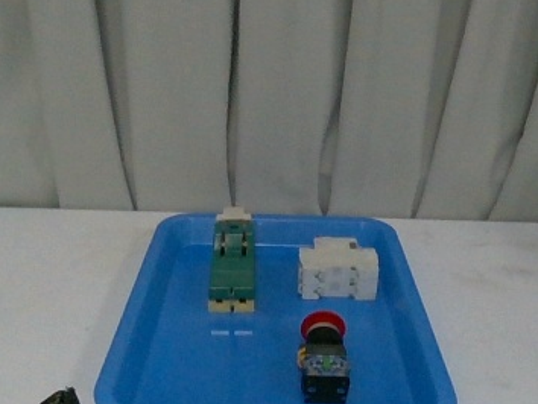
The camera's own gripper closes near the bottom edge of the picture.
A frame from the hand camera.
1. What side-to-side motion aligns the claw with the flat blue plastic tray at 180,380 in cm?
7.7 cm to the left
2. how far is the small push-button switch at 324,354 away from the gripper tips
In cm, please.
around 37.9 cm
3. Along the gripper's forward direction, how far do the fingertips have left to the flat blue plastic tray at 180,380 in cm?
around 30.9 cm
